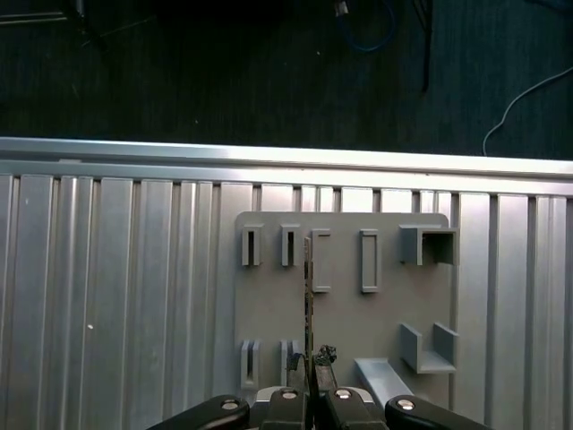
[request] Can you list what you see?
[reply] Gripper fingers, a grey plate with raised holders, a ribbed metal surface, cables, a dark floor
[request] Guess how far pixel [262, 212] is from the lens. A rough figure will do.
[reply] 341 millimeters
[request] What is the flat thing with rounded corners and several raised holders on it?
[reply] It is a grey fixture plate with slots and brackets.
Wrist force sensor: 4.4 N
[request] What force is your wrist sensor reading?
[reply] My wrist force sensor reads 4.4 N.
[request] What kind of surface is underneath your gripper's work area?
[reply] A ribbed, silvery metal surface
